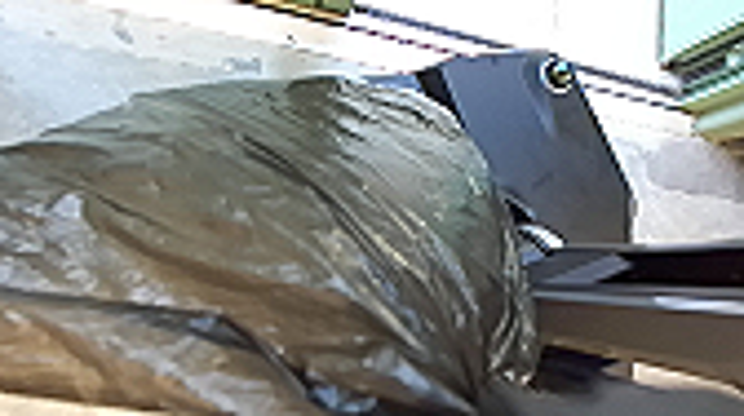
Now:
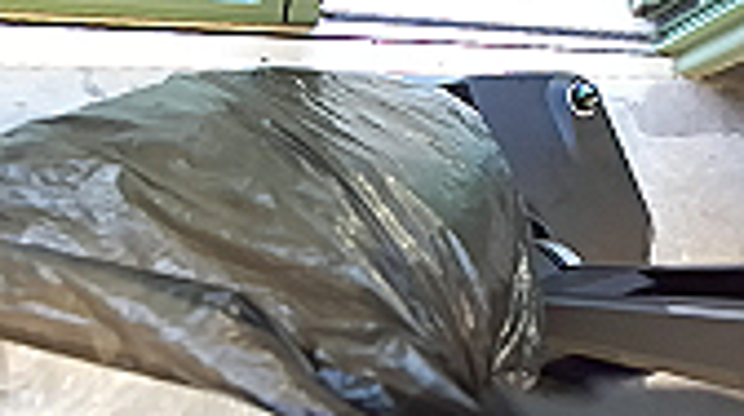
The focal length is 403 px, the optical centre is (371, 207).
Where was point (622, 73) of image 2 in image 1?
[640, 121]
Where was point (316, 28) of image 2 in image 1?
[347, 18]
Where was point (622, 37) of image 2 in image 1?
[645, 87]
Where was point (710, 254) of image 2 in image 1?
hidden
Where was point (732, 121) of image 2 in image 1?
out of view
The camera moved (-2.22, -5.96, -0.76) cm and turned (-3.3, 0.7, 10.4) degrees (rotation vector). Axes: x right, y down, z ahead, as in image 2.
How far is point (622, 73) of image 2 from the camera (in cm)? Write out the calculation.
In image 1: (640, 121)
Lens distortion: small
With the camera's turn undone = (640, 121) rotated by (3.3, -0.7, -10.4) degrees = (615, 50)
Shift in y = 50 - 73 = -23 px
Pixels from centre = 50 - 207 = -157 px
Depth = (focal length * move down - pixels from centre * move ahead) / shift = (403 * (-5.96) - (-157) * (-0.76)) / (-23) = (-2401.88 - 119.32) / (-23) = -2521.2 / (-23) = 109.6 cm
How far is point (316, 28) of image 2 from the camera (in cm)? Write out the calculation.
In image 1: (347, 18)
Lens distortion: small
With the camera's turn undone = (347, 18) rotated by (3.3, -0.7, -10.4) degrees = (304, -3)
Shift in y = -3 - 28 = -31 px
Pixels from centre = -3 - 207 = -210 px
Depth = (focal length * move down - pixels from centre * move ahead) / shift = (403 * (-5.96) - (-210) * (-0.76)) / (-31) = (-2401.88 - 159.6) / (-31) = -2561.48 / (-31) = 82.6 cm
